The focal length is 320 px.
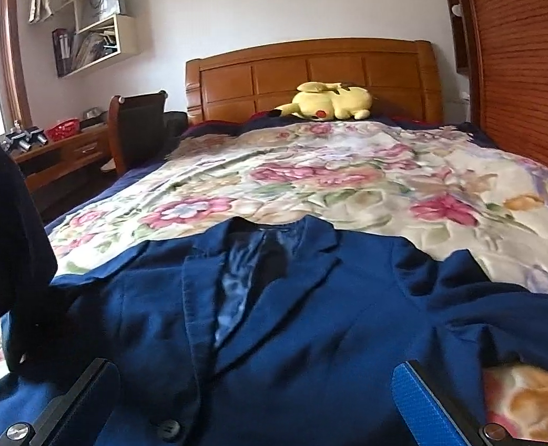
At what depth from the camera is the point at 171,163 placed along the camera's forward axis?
1.23m

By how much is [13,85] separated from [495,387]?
206.0 centimetres

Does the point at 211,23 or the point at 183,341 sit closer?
the point at 183,341

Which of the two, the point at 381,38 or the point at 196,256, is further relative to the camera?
the point at 381,38

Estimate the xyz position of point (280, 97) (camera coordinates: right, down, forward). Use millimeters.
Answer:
(43, -701, 1802)

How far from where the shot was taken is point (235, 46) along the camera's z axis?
180.6 centimetres

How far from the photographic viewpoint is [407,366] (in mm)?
100

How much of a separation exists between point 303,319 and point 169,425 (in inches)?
4.88

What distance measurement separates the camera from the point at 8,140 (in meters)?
1.26

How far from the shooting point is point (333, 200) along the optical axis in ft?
1.85

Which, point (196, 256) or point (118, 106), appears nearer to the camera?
point (196, 256)

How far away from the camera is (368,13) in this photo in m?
1.59

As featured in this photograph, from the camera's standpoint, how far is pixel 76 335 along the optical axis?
257mm

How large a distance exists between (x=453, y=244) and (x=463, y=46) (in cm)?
167.7

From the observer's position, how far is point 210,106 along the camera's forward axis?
1890 millimetres

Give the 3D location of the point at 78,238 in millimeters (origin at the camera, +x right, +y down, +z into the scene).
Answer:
(-351, 17, 544)

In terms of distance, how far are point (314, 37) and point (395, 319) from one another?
1.86 meters

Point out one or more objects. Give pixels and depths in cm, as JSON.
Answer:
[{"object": "bed", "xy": [390, 185], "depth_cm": 61.6}, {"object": "blue blazer", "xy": [285, 358], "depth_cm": 21.3}]
